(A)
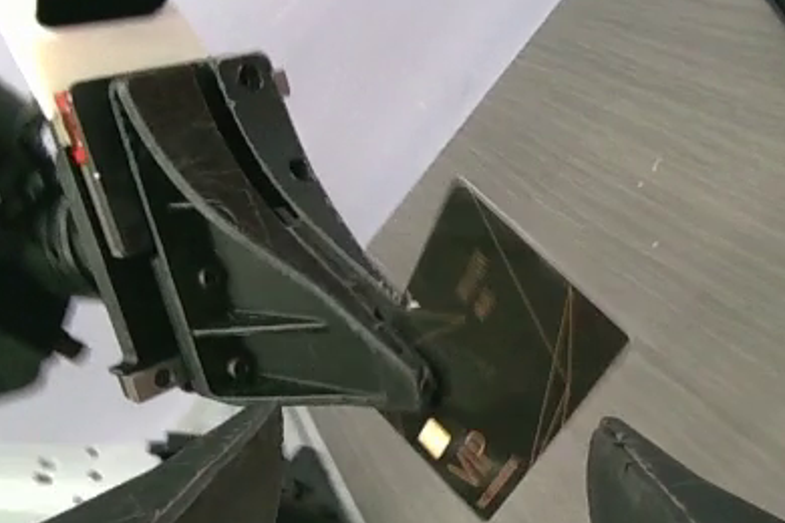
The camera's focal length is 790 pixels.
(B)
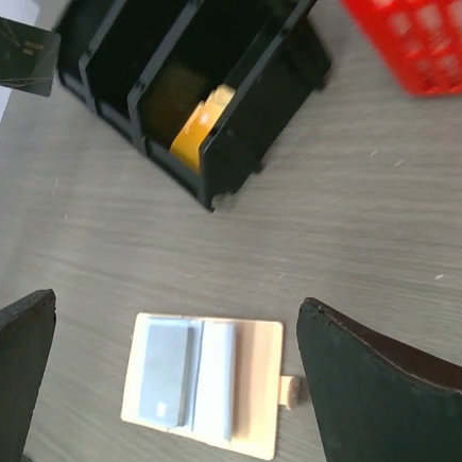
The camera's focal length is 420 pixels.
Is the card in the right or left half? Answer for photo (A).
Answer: right
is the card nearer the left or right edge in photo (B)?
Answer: left
